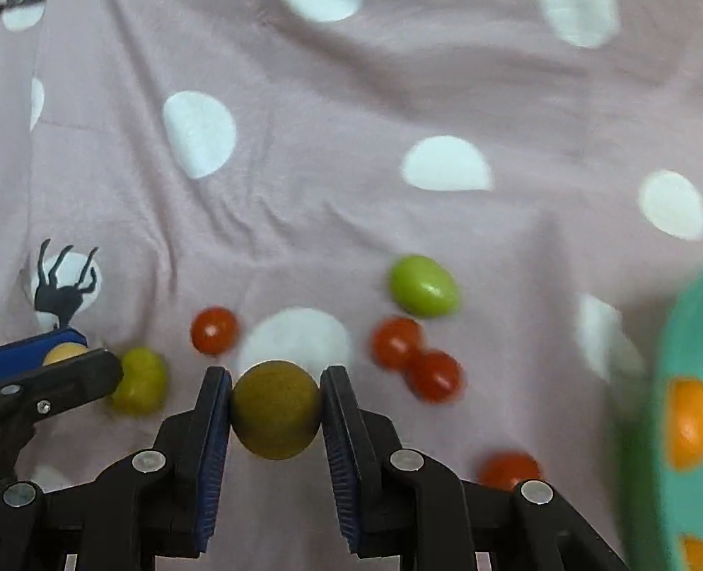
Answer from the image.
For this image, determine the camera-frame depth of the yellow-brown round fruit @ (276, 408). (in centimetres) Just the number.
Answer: 10.6
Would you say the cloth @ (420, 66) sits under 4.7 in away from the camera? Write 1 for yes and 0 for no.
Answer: 0
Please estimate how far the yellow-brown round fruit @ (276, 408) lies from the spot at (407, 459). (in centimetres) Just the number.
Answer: 3.9
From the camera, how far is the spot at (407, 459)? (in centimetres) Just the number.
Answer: 8.1
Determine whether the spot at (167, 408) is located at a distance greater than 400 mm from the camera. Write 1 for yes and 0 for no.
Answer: 0
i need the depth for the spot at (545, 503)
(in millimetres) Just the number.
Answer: 68
